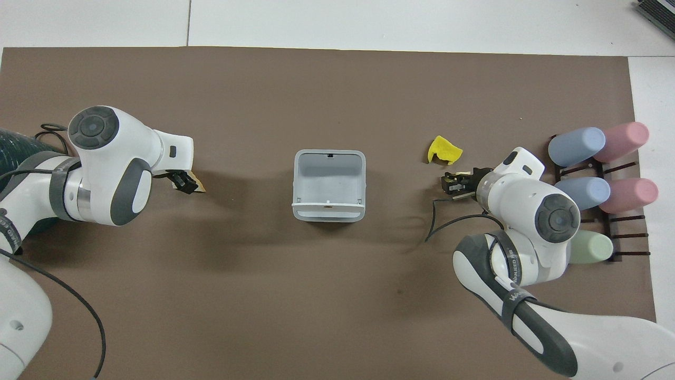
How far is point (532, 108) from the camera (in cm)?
91.8
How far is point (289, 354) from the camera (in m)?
0.824
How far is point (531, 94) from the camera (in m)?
0.925
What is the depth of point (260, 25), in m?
0.939
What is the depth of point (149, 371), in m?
0.811
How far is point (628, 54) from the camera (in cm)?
93.4
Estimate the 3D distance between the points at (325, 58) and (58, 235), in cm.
77.4
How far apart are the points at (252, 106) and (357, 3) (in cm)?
39.1
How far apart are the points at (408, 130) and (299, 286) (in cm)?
46.5
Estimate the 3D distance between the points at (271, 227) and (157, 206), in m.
0.277
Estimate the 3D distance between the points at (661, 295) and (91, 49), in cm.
152.6
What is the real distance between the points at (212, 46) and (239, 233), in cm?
48.4
